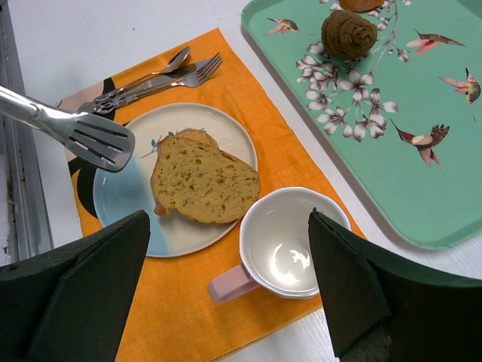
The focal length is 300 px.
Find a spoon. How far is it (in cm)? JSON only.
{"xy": [178, 59], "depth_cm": 44.2}
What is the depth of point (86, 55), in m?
0.501
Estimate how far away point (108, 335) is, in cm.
10.3
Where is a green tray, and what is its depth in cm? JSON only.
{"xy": [431, 204], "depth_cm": 32.2}
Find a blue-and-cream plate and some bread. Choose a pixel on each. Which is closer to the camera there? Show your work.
Blue-and-cream plate: at (123, 192), depth ≈ 37.0 cm
Bread: at (199, 180), depth ≈ 31.0 cm
Depths: 31.0 < 37.0
Answer: bread
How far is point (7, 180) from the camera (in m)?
0.416
